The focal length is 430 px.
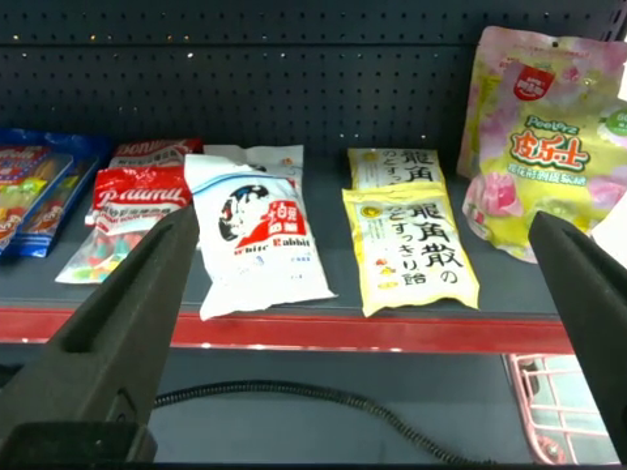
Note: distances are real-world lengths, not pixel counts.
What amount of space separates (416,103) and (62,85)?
0.462 m

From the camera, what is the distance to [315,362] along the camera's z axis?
77.9 cm

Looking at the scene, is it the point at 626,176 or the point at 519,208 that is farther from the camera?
the point at 519,208

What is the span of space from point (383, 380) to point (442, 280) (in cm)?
37.7

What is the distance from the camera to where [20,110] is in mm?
610

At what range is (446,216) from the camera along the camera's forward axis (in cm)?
50.8

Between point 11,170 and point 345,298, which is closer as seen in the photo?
point 345,298

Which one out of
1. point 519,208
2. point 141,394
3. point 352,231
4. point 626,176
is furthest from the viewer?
point 352,231

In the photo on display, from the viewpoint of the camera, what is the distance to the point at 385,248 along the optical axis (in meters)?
0.469

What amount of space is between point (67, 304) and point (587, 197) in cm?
53.4

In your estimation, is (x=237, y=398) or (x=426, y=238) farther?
(x=237, y=398)

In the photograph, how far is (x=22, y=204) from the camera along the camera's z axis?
1.715 feet

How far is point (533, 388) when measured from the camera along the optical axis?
742 millimetres

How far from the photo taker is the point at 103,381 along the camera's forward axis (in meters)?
0.077

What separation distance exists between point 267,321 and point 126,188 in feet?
0.814

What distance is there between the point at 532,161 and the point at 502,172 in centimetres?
3.5

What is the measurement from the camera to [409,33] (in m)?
0.506

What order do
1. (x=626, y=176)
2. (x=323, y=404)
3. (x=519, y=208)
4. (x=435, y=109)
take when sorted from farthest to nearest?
(x=323, y=404) → (x=435, y=109) → (x=519, y=208) → (x=626, y=176)

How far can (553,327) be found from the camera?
432 mm

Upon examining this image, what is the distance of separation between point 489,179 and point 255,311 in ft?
0.958

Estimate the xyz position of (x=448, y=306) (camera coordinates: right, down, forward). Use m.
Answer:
(0.138, 0.073, 0.433)

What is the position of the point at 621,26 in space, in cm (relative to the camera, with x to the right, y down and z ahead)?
(35.2, -23.9, 48.0)

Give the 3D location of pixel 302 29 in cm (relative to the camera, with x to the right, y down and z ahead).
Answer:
(-1.2, -24.1, 51.1)
